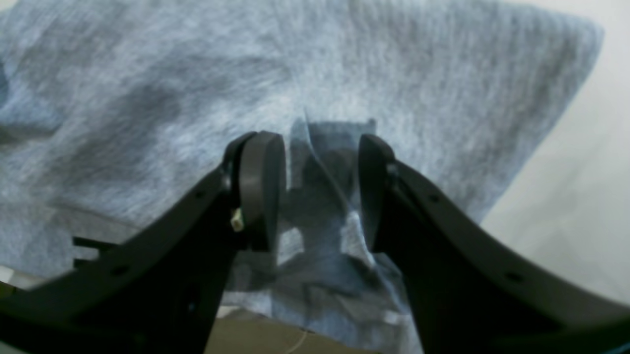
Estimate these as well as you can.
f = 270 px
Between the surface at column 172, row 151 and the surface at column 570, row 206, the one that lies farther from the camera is the surface at column 570, row 206.
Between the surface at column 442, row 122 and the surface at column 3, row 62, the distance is 8.5 inches.
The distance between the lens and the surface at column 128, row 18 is 4.8 inches.
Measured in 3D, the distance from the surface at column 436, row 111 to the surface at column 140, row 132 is 5.7 inches.
